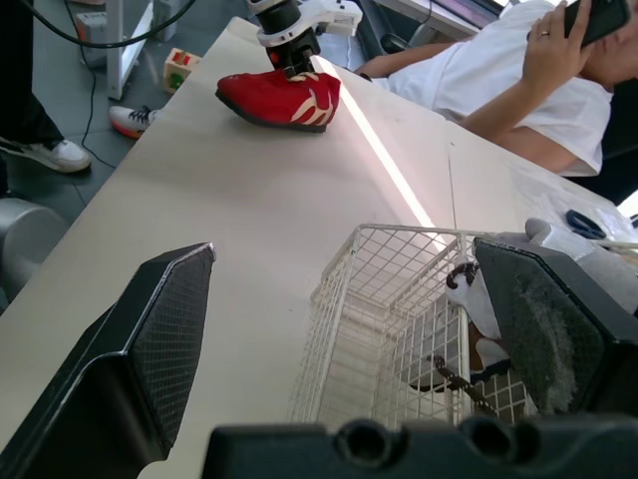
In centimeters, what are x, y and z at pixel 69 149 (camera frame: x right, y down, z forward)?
(-72.7, -26.1, 112.1)

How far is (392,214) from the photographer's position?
46.9cm

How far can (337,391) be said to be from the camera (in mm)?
313

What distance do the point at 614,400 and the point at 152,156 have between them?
1.318 ft

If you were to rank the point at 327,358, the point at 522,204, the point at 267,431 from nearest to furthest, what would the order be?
the point at 267,431, the point at 327,358, the point at 522,204

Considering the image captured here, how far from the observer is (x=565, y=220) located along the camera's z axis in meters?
0.63

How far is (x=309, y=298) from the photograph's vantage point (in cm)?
35.4

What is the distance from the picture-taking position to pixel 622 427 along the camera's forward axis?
44 mm

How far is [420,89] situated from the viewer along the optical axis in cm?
90.9

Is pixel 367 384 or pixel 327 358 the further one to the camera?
pixel 367 384

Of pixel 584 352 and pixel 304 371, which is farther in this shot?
pixel 304 371

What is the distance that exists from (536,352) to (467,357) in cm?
14.7

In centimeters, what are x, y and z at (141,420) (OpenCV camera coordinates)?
(-3.0, 3.0, 6.4)

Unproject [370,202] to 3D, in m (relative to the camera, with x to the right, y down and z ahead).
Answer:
(0.061, -0.044, 0.468)

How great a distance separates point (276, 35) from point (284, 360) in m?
0.34

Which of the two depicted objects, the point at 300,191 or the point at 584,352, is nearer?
the point at 584,352

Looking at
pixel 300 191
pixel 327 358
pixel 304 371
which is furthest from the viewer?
pixel 300 191

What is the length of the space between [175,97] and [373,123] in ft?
0.91

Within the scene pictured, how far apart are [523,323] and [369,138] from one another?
1.627 ft

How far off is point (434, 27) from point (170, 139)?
3.456ft

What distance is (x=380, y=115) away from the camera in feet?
1.96

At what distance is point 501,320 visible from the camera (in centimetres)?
9.0

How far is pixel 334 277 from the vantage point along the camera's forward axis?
0.33 m
